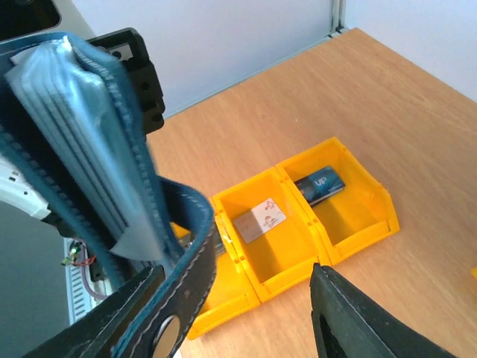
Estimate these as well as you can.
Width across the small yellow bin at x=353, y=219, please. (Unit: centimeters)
11.9 cm
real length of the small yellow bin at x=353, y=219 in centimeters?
18.1 cm
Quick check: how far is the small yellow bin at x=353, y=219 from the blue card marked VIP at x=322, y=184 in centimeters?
8.2 cm
